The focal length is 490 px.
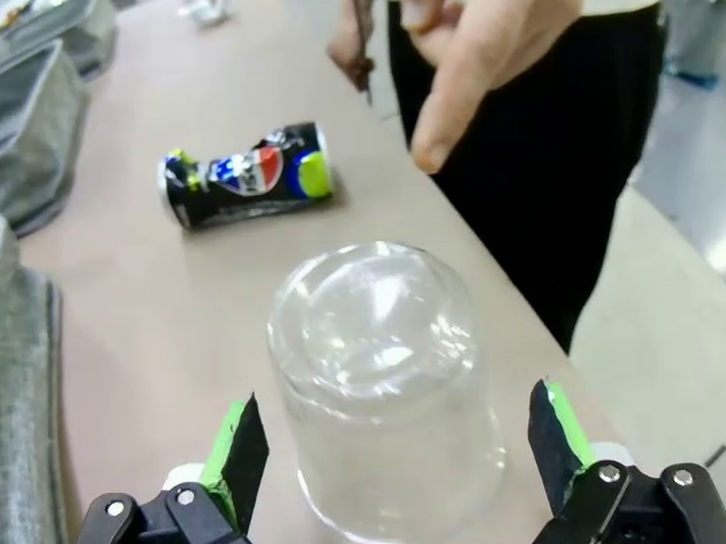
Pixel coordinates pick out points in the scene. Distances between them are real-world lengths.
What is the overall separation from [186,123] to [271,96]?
85 millimetres

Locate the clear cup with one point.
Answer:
[384, 392]

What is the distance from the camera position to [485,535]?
0.178 metres

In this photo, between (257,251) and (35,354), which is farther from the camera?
(257,251)

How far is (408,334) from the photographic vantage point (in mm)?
117

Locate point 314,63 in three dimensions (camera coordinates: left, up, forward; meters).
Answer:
(0.052, 0.218, 0.487)

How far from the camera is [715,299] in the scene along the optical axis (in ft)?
3.916

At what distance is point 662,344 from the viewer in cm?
113.7

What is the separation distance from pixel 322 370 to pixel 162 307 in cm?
20.0

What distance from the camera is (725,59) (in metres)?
2.199

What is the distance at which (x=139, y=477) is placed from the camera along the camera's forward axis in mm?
211

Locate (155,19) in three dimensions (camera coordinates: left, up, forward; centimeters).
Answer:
(36.5, 43.9, 73.3)

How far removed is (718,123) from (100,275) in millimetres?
2400

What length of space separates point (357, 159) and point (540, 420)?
0.267 m

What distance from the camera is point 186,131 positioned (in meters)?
0.427

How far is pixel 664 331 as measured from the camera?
3.799 ft

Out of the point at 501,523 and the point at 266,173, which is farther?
the point at 266,173

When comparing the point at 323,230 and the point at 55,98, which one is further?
the point at 55,98
